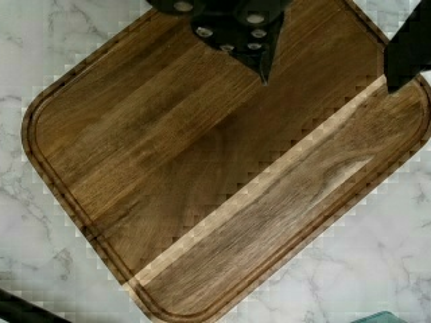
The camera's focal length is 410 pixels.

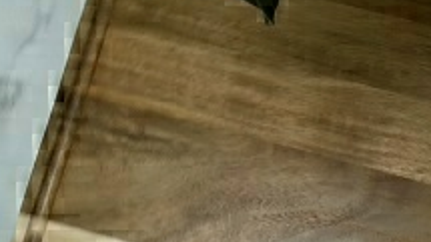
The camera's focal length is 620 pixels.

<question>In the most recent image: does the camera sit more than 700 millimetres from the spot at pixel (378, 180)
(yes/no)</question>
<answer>no</answer>
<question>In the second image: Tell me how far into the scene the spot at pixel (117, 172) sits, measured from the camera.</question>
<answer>Roughly 347 millimetres from the viewpoint.</answer>
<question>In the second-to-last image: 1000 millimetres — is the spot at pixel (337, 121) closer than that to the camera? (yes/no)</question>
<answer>yes</answer>
